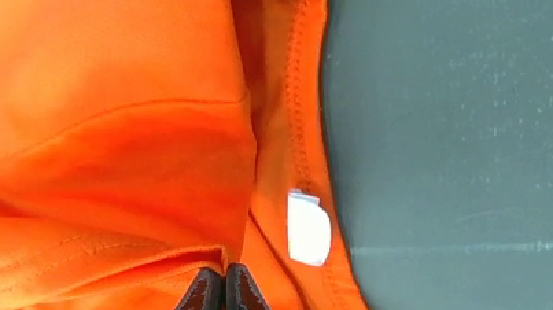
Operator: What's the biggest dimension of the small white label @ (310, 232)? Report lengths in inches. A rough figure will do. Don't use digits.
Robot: One inch.
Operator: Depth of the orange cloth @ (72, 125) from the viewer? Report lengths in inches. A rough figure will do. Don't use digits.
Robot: Eight inches.
